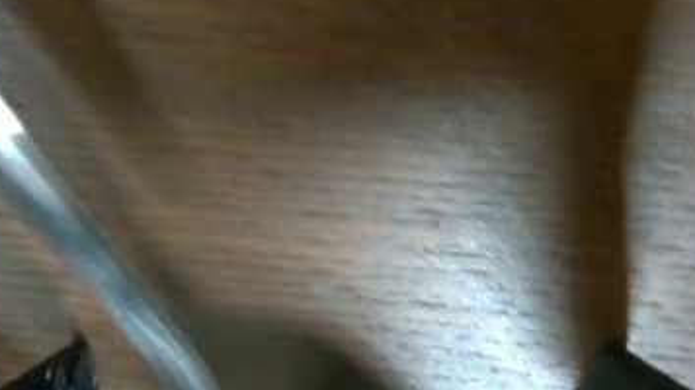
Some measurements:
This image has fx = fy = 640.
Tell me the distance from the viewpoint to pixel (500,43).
About 2.7in

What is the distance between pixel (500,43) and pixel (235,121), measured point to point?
About 1.2in

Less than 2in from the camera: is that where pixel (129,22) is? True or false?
False

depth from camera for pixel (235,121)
About 2.9in

